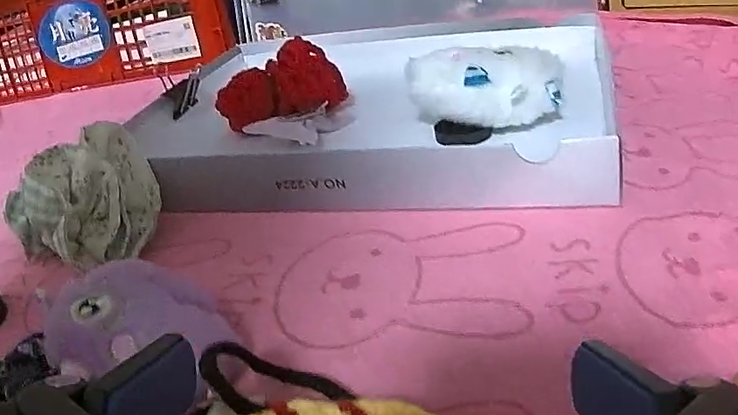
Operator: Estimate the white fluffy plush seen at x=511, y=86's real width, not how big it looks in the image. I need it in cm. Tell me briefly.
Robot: Approximately 4.3 centimeters.
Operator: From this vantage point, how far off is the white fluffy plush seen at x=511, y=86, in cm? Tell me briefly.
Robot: Its depth is about 33.7 centimeters.
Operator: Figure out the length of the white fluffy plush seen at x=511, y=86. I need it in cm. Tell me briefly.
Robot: About 8.6 centimeters, I think.
